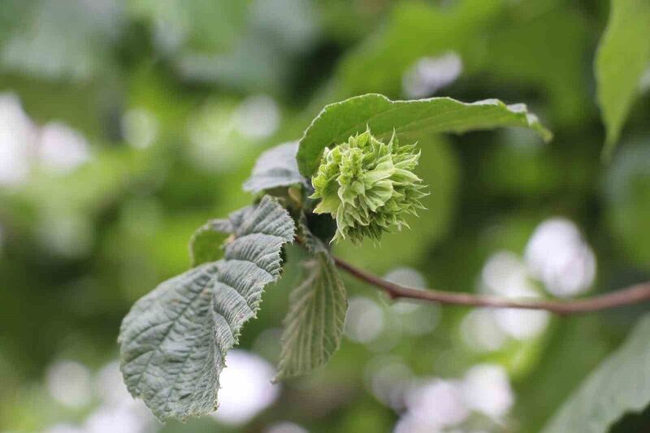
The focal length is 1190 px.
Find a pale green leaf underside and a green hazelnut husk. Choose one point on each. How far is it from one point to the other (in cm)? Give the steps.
Pale green leaf underside: at (406, 120), depth ≈ 44.6 cm
Green hazelnut husk: at (368, 186), depth ≈ 41.6 cm
Difference across the image ≈ 3.0 cm
Depth difference = 44.6 - 41.6 = 3.0 cm
Distance = √(difference across the image² + depth difference²) = √(3.0² + 3.0²) = 4.2 cm
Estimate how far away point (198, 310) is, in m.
0.465
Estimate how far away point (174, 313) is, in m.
0.468
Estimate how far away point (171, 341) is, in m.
0.459
